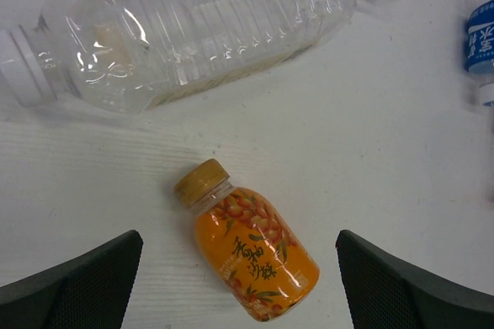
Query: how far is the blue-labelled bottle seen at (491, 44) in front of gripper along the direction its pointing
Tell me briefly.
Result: About 11.7 in along the axis.
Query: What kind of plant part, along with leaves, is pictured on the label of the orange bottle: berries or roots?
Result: Berries
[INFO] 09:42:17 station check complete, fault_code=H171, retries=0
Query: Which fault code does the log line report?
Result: H171
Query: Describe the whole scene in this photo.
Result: A small orange bottle with an orange cap lies on a pale surface, near two dark gripper fingers. A larger clear plastic bottle with a white cap lies along the top, and part of a blue and white item shows at the right edge.
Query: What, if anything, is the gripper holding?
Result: Nothing
